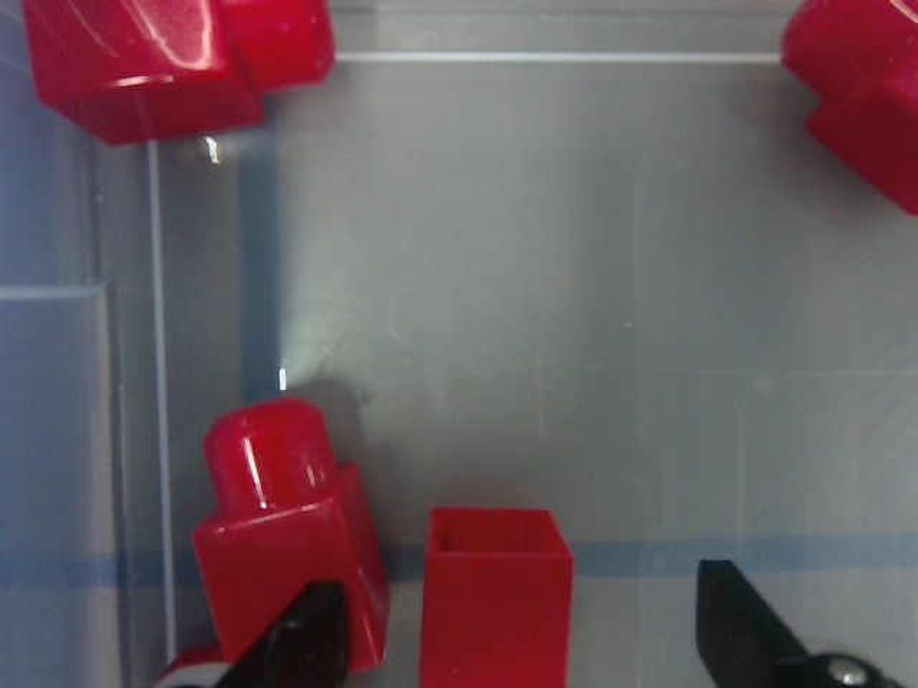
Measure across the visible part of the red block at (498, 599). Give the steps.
Actual size ≈ 3.0 cm
Edges: (423, 595), (569, 603)
Size in the image = √((569 − 423)² + (603 − 595)²) = 146 px
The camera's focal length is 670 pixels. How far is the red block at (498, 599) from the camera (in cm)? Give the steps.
Distance from the camera = focal length × actual size ÷ size in the image = 670 × 3.0 ÷ 146 = 13.8 cm
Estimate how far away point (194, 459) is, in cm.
17.2
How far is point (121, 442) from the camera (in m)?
0.170
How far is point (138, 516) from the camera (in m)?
0.171
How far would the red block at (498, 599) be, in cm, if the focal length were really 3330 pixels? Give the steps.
Distance from the camera = focal length × actual size ÷ size in the image = 3330 × 3.0 ÷ 146 = 68.4 cm
